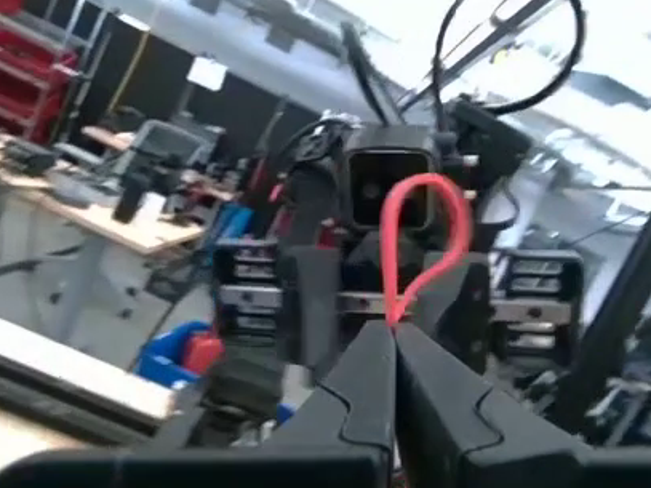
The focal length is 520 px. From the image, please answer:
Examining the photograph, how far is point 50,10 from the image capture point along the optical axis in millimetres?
4319

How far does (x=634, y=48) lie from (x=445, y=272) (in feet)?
13.458

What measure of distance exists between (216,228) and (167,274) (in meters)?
1.770

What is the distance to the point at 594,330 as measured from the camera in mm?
564

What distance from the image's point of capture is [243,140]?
4515 mm

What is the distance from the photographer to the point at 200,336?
7.114ft

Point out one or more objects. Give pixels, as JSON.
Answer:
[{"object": "thin red rubber band", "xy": [424, 236]}]

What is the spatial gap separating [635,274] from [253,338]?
476 mm

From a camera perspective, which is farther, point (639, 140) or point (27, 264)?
point (639, 140)

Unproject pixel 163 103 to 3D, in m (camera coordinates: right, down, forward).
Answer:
(-1.382, -1.207, 4.535)

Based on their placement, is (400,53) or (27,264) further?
(400,53)

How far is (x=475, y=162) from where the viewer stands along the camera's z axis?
301mm

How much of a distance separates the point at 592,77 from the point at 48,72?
13.922ft

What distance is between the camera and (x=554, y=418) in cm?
57.8

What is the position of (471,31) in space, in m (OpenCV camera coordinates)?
(0.991, -1.443, 3.512)

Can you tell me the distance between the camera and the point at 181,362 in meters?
2.083

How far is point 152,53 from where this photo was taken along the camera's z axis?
14.706 feet

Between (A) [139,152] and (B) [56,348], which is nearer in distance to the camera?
(B) [56,348]
